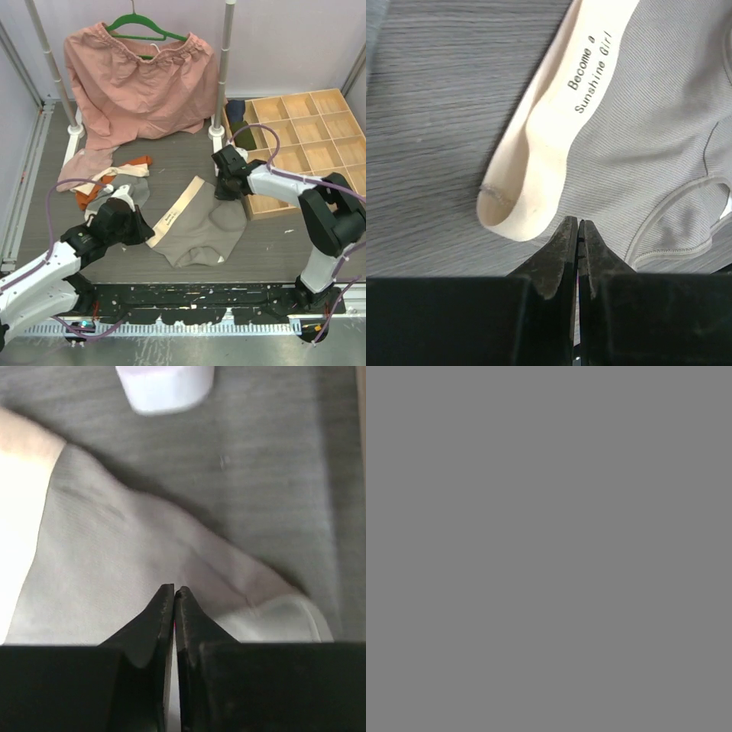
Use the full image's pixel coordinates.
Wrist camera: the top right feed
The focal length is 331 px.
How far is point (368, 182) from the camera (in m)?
0.158
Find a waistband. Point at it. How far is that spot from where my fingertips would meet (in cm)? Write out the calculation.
Where the fingertips would meet: pixel (575, 224), depth ≈ 14.9 cm
Waistband: pixel (563, 129), depth ≈ 19.8 cm
Forward = object depth − fingertip depth = 19.8 − 14.9 = 4.9 cm
Right of the fingertips ≈ -0.8 cm
Down from the fingertips ≈ -5.1 cm
Total distance = √(forward² + right² + down²) = √(4.9² + (-0.8)² + (-5.1)²) = 7.1 cm
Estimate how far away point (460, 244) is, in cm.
18.7
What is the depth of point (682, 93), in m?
0.254
